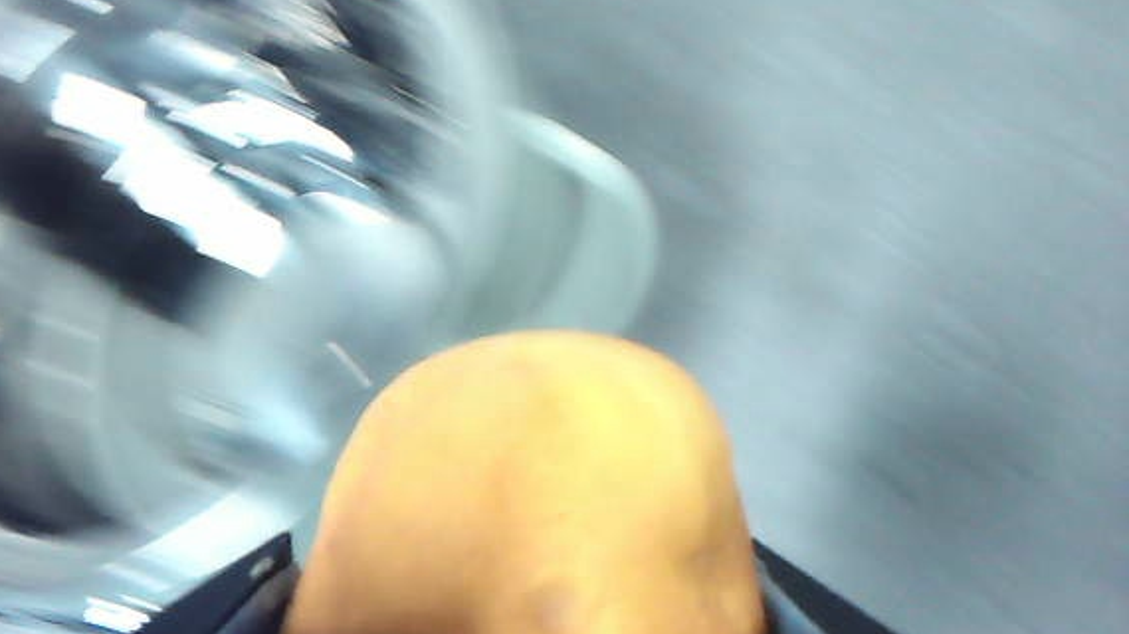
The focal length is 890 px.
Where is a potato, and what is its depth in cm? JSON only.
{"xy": [527, 605], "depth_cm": 9.0}
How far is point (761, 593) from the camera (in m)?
0.113
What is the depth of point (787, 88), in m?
0.361
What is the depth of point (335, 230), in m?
0.309
